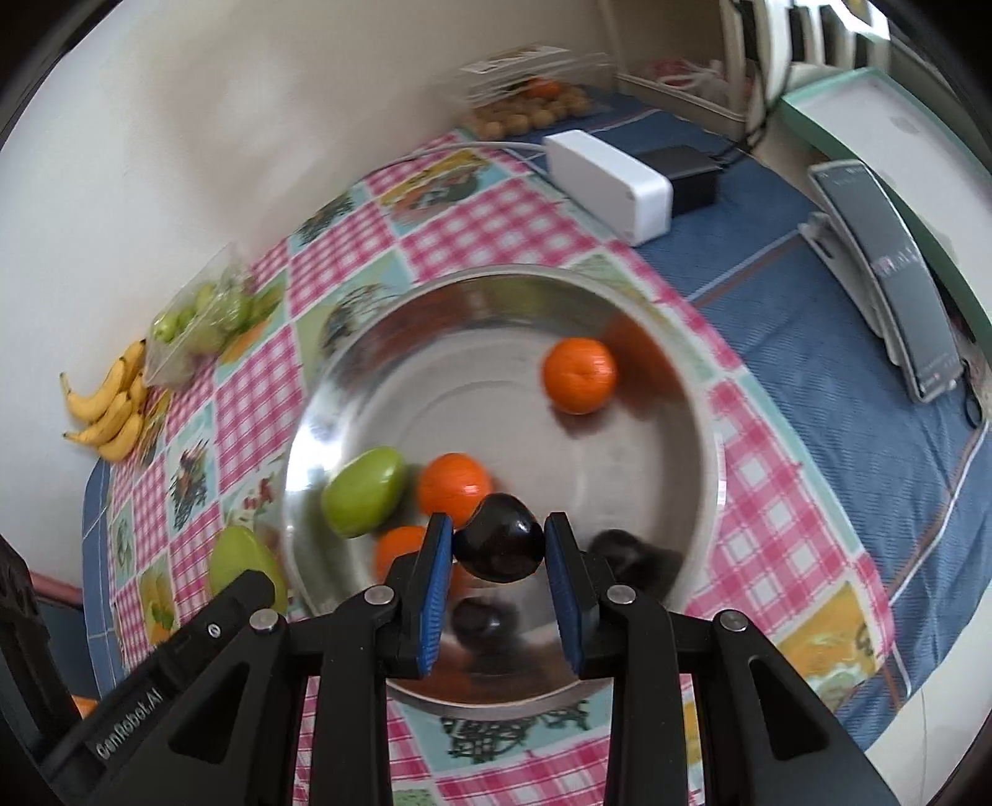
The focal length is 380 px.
which nearer the black adapter at (682, 167) vs the dark plum at (501, 538) = The dark plum
true width of the dark plum at (501, 538) = 27 mm
the white box at (611, 173) depth estimate = 191 mm
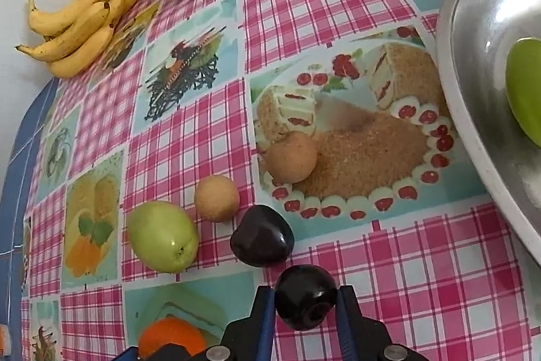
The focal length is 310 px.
true width of the dark cherry at (305, 304) = 25 mm
the metal tray at (469, 131) depth estimate = 101 mm
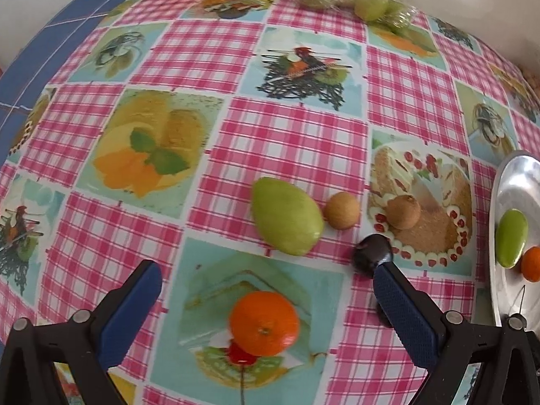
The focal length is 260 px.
true width of the green fruit at (287, 215) = 47 mm
the pink checked cloth at (195, 57) depth estimate = 243 mm
